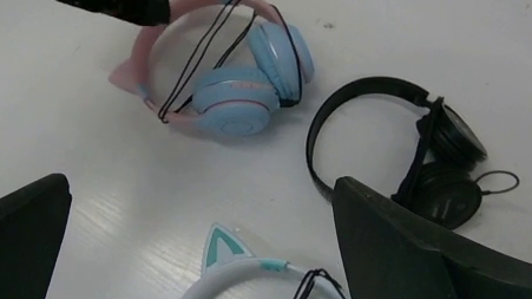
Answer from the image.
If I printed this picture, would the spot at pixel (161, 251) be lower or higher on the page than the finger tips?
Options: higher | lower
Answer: lower
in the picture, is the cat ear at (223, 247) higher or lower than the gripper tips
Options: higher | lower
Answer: lower
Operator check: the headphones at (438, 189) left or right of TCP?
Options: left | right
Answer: right
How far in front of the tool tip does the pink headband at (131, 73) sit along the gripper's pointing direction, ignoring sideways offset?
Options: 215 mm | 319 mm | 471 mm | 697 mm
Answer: 319 mm
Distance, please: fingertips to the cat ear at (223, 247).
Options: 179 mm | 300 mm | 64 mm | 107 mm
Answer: 300 mm
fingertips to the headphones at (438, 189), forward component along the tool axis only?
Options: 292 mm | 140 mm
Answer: 140 mm
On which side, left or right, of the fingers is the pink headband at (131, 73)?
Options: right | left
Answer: left
